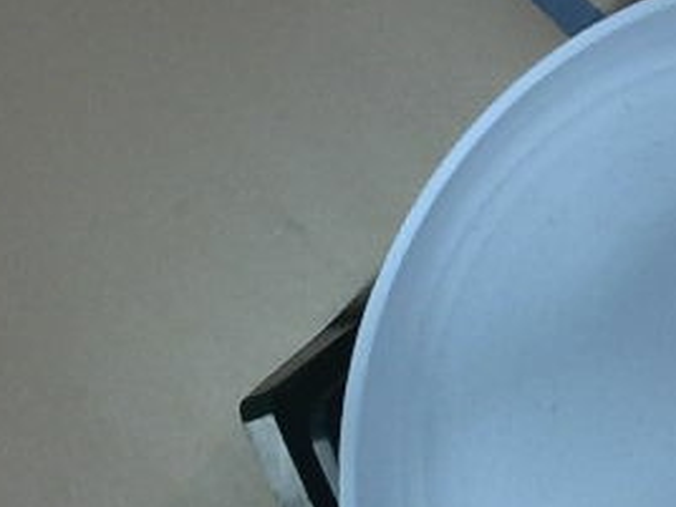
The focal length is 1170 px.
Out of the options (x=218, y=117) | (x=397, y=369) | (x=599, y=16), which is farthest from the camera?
(x=218, y=117)

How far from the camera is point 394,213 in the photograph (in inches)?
11.99

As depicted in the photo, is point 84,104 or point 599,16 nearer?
point 599,16

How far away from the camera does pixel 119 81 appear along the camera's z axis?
1.034ft

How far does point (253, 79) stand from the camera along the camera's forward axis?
1.008 feet

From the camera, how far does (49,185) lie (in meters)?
0.324

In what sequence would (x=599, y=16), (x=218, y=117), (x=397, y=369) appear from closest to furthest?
(x=397, y=369) < (x=599, y=16) < (x=218, y=117)

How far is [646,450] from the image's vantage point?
0.274 meters

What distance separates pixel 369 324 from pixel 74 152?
11.7cm

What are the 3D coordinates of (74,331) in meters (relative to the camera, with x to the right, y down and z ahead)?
(-0.073, 0.022, 0.329)

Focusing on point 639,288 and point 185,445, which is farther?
point 185,445

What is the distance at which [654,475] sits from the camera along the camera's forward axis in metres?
0.274

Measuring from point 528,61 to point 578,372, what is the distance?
0.079m

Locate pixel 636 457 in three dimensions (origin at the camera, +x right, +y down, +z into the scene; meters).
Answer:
(0.071, 0.049, 0.274)

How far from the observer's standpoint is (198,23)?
30.8 centimetres

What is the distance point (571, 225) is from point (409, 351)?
47mm

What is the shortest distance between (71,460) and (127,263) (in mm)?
60

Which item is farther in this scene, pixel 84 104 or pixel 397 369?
pixel 84 104

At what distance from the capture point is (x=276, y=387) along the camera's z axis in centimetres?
26.3

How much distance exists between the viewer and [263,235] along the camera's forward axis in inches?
12.31

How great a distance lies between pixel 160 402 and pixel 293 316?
4.6cm

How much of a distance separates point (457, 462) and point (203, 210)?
99mm

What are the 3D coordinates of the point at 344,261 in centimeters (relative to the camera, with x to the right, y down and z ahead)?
(0.2, 0.2, 30.9)
